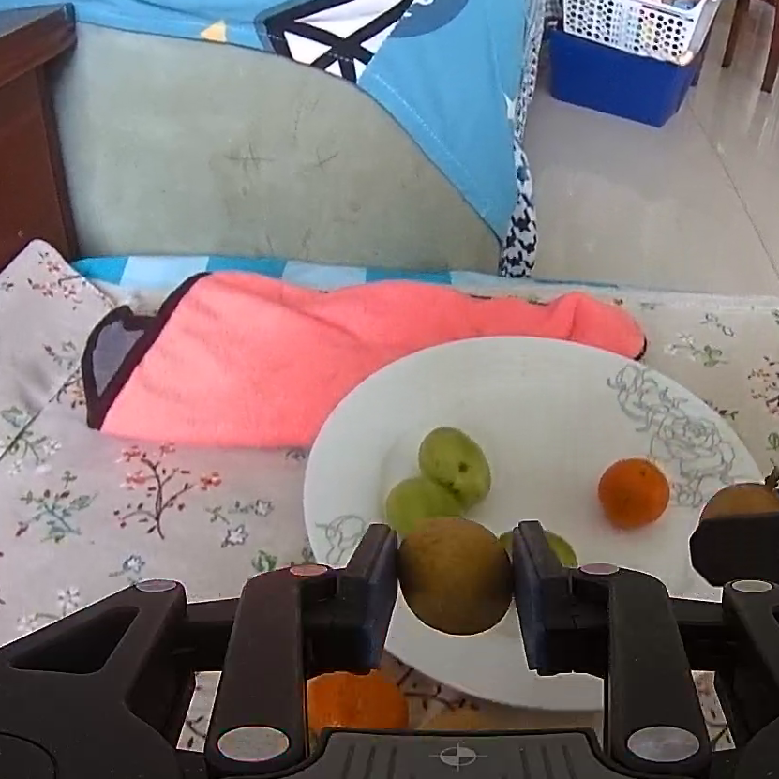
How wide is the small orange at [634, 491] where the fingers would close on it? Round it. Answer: 0.03 m
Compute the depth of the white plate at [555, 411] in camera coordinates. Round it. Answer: 0.34 m
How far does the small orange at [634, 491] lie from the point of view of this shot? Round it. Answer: 0.28 m
